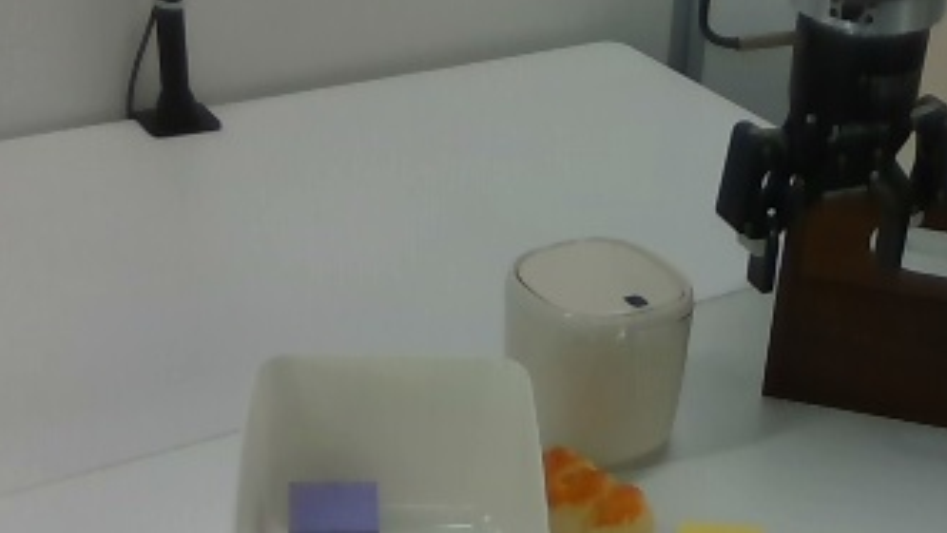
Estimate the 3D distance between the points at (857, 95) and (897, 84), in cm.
2.3
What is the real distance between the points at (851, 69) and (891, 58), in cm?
2.2
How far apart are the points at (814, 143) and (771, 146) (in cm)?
2.9
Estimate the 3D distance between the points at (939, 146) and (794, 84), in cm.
10.6
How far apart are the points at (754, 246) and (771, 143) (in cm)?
7.3
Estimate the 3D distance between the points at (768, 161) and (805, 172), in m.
0.03
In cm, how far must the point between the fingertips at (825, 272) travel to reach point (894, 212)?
5.5
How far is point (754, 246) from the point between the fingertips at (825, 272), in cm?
6.0
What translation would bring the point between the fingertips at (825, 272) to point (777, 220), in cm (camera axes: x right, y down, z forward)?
-3.4, -2.3, -5.7
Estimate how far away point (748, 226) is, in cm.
99.3
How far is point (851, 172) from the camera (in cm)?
100.8
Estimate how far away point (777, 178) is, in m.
1.01
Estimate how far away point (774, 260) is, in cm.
102.0
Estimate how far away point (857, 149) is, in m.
1.00
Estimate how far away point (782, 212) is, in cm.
100.0
